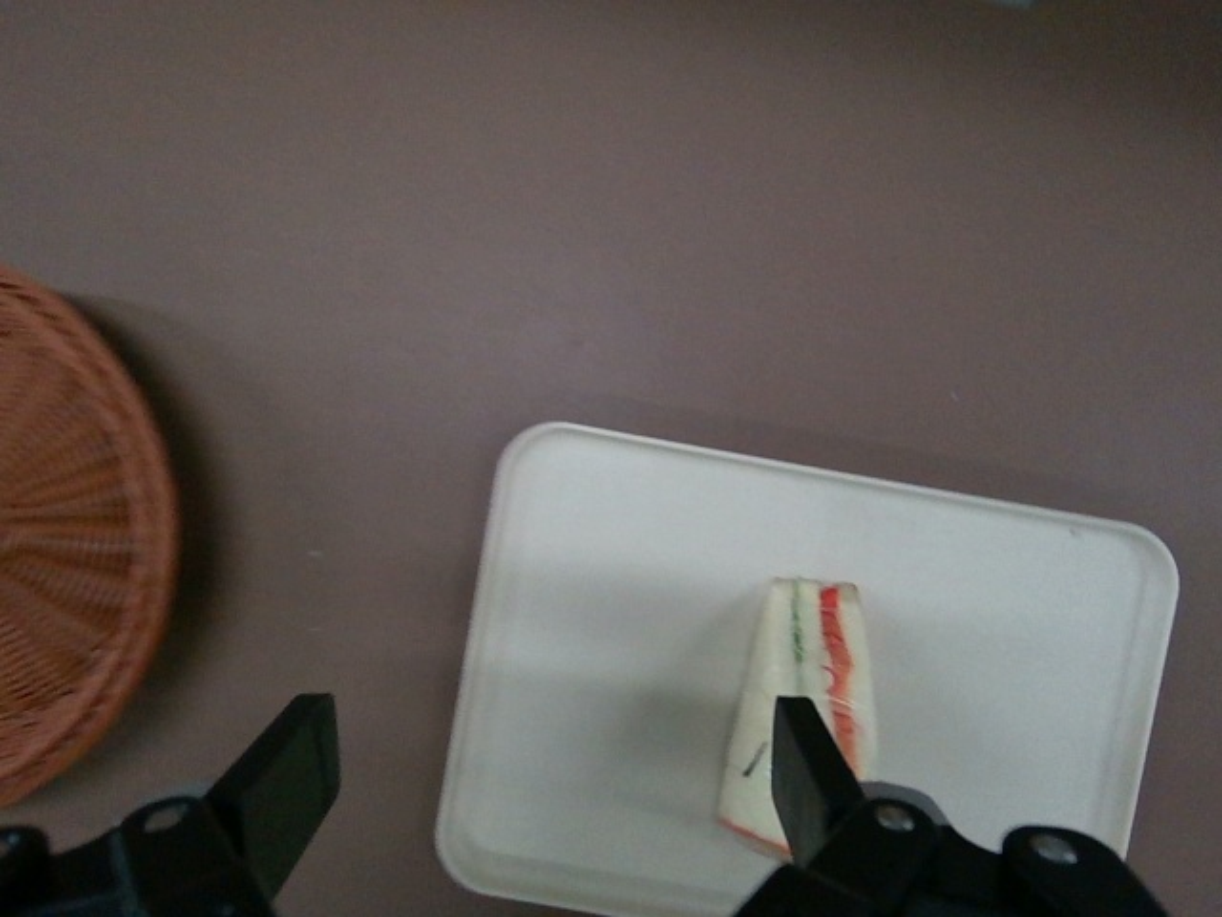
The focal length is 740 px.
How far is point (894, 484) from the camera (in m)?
0.40
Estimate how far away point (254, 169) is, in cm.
40.9
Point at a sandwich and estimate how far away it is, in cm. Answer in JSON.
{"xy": [806, 648], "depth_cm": 37.3}
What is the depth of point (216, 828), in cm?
10.6
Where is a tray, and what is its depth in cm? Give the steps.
Position in the image: (611, 629)
Opposite edges: (466, 649), (1142, 768)
Apparent span = sqrt((1142 - 466)^2 + (768 - 649)^2) = 686 px
Real span ≈ 37.0 cm
Depth = focal length * real span / apparent span = 740 * 37.0 / 686 = 39.9 cm
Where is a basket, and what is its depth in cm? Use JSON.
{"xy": [60, 556], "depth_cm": 39.5}
